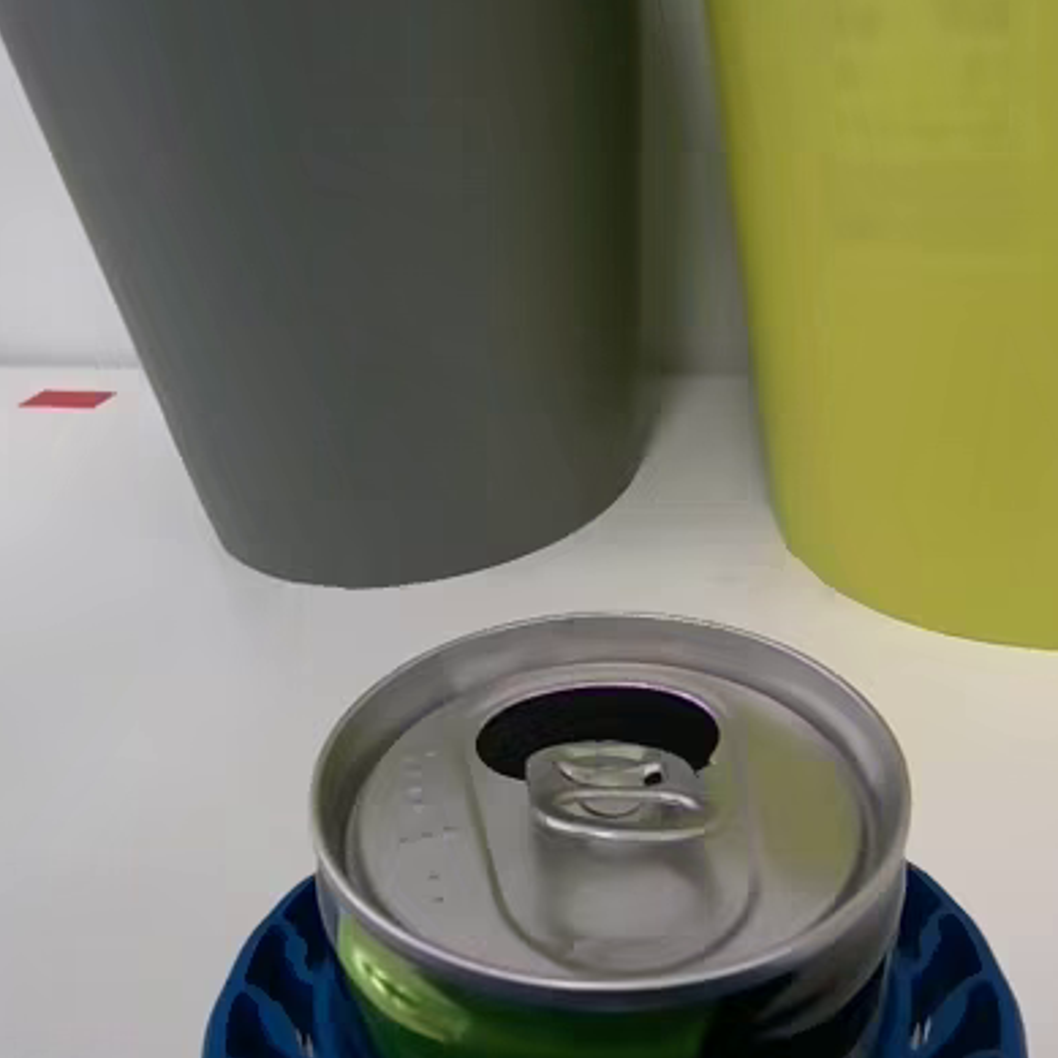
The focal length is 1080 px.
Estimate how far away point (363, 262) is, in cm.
27.4
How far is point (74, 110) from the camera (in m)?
0.267
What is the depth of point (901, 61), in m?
0.210
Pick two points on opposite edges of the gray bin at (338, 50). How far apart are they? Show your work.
True size ≈ 16.4 cm
Opposite edges: (39, 114), (637, 114)
Size in pixels = 637 - 39 = 598 px
